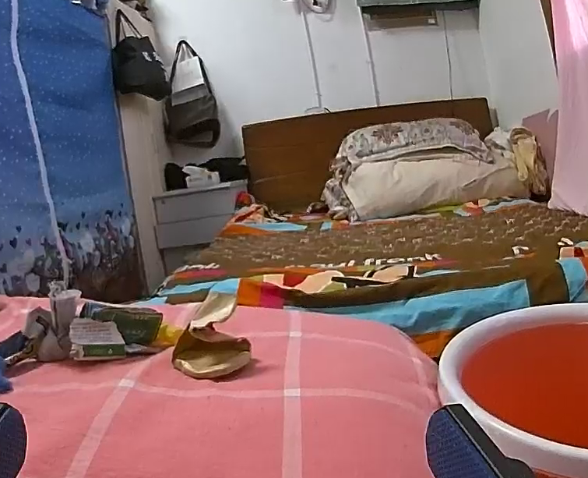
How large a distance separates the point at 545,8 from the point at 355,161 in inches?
44.30

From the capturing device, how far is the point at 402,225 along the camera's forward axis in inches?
67.51

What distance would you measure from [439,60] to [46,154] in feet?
7.110

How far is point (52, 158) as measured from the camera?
4.466 feet

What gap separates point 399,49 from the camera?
257.2 cm

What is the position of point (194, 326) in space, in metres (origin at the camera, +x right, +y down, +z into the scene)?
(-0.067, 0.059, 0.316)

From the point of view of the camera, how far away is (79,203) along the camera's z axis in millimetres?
1489

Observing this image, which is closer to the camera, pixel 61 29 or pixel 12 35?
pixel 12 35

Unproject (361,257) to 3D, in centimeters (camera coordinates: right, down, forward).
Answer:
(18.0, 4.8, 126.1)

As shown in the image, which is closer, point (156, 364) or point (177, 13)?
point (156, 364)

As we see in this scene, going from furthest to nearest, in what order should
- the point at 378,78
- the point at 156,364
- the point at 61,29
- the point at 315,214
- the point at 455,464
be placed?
the point at 378,78 > the point at 315,214 > the point at 61,29 > the point at 156,364 > the point at 455,464

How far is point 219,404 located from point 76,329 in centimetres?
13.6

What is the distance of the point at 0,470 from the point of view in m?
0.080

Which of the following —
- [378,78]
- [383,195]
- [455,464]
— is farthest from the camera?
[378,78]

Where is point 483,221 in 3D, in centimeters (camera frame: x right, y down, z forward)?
(67.3, -6.6, 160.7)

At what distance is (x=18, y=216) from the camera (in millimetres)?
1145

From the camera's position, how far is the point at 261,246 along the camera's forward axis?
5.366 ft

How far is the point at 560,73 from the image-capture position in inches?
62.50

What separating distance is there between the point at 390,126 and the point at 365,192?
1.404 ft

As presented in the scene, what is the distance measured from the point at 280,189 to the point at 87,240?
127.5cm

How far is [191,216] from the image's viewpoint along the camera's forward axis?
2.323 m

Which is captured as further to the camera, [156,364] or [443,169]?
[443,169]

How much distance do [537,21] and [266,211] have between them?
5.264 feet
